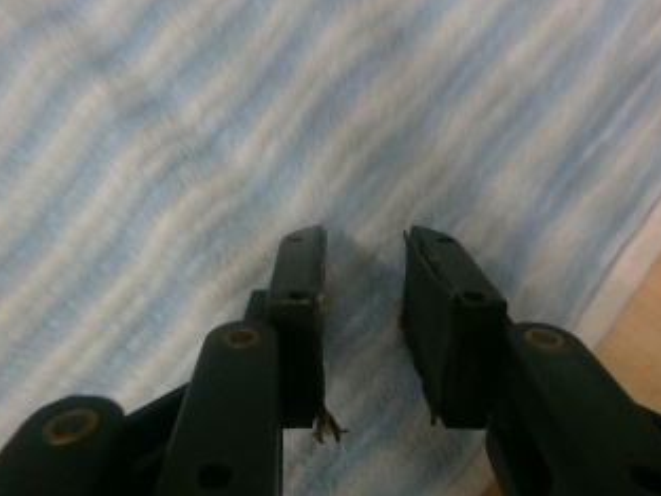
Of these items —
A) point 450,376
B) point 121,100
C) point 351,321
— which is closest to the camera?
point 450,376

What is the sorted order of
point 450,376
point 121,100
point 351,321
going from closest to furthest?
point 450,376, point 351,321, point 121,100

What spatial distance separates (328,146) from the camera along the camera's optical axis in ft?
0.406

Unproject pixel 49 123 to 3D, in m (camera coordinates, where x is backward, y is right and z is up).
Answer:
(-0.125, -0.078, 0.035)

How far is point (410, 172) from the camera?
0.402 feet

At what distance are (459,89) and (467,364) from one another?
0.080 meters

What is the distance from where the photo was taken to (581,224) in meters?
0.120

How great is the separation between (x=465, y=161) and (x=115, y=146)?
0.312ft

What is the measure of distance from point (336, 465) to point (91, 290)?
77 millimetres

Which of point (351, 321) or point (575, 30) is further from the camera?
point (575, 30)

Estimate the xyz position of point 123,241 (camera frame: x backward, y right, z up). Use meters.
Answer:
(-0.121, -0.055, 0.002)

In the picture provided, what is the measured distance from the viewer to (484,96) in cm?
12.5

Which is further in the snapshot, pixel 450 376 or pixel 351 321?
pixel 351 321

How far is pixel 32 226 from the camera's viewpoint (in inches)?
4.78

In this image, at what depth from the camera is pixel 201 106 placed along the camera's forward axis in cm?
12.5

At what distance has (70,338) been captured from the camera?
11.8cm

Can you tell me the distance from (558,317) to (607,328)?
12 mm

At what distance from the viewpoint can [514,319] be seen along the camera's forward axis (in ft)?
0.383

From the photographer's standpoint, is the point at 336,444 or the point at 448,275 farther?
the point at 336,444

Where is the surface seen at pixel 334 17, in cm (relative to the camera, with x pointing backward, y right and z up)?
(-12.8, 0.1, 6.5)

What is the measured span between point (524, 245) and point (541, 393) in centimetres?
6.7

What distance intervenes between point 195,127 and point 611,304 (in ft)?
0.388

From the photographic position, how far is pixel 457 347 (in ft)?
0.244
